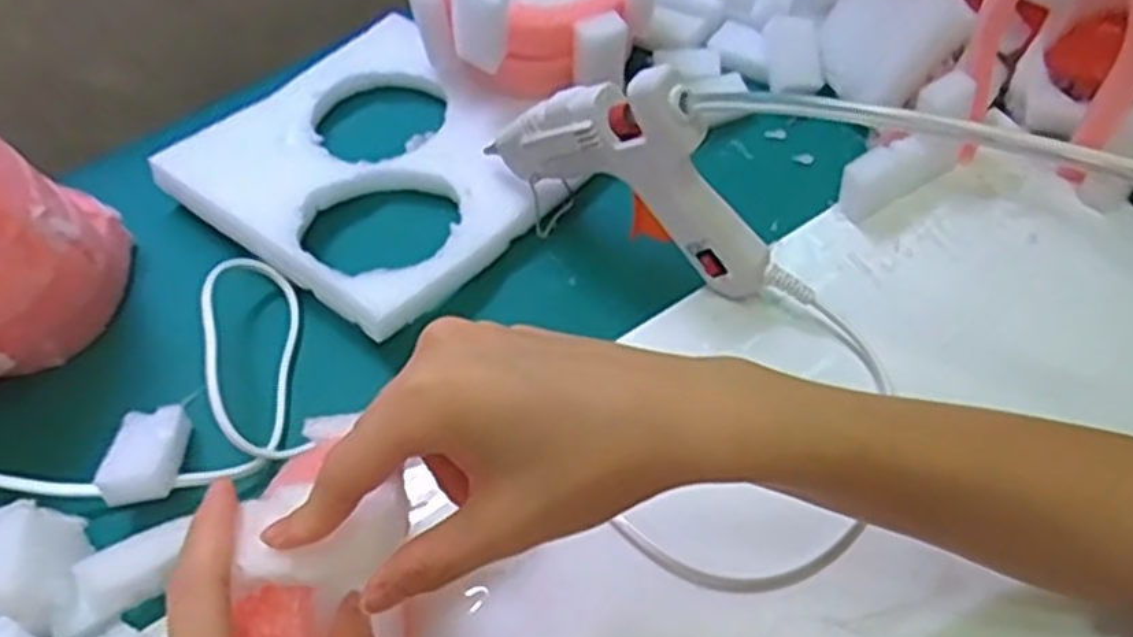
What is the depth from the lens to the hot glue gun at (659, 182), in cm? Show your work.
Edge pixels: (501, 132), (766, 286)
Real span parallel to the image plane: about 13.9 cm
Span in pixels = sqrt((766 - 501)^2 + (286 - 132)^2) = 306 px
Focal length: about 920 px
Distance = focal length * real span / span in pixels = 920 * 13.9 / 306 = 41.8 cm
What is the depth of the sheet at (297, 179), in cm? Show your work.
Edge pixels: (151, 159), (534, 220)
Real span parallel to the image plane: about 20.7 cm
Span in pixels = sqrt((534 - 151)^2 + (220 - 159)^2) = 388 px
Distance = focal length * real span / span in pixels = 920 * 20.7 / 388 = 49.1 cm
